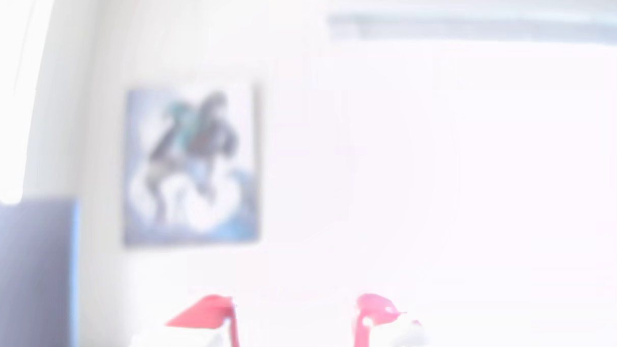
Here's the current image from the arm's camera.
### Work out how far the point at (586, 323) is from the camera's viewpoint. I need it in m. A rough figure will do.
0.94 meters from the camera.

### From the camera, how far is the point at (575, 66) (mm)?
Estimated at 1097 millimeters.

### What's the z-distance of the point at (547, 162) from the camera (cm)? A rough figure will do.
Around 103 centimeters.

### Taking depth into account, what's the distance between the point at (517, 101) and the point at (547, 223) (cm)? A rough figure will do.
Somewhere around 23 centimeters.

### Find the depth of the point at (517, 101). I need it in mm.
1076 millimeters.

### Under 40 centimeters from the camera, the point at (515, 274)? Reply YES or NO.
NO

